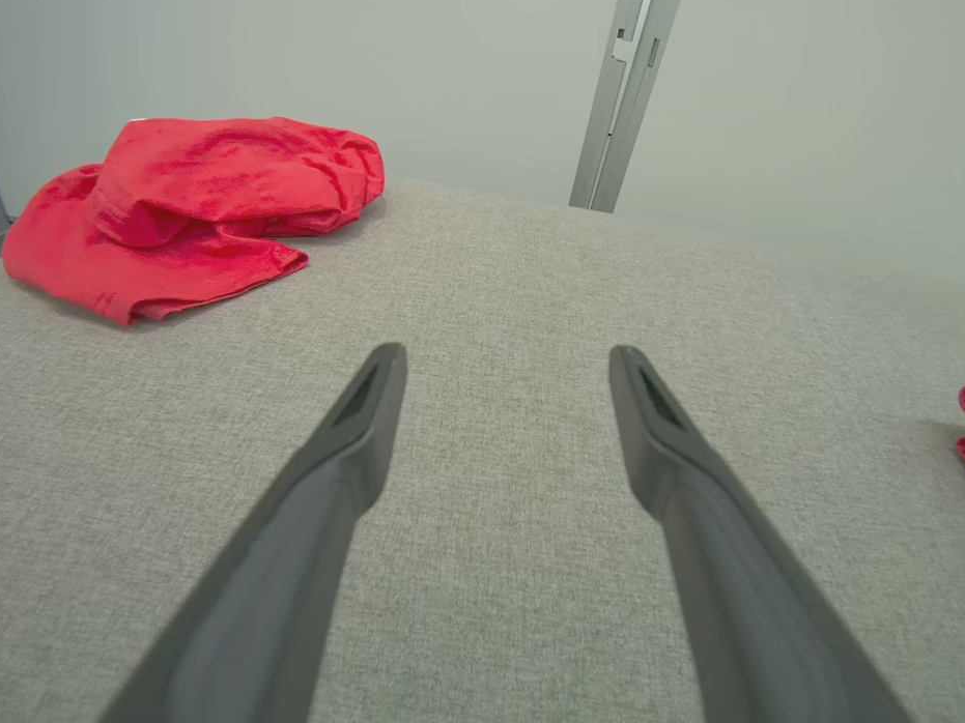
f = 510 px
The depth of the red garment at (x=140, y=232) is 29 cm.
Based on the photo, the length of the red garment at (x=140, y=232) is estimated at 25 cm.
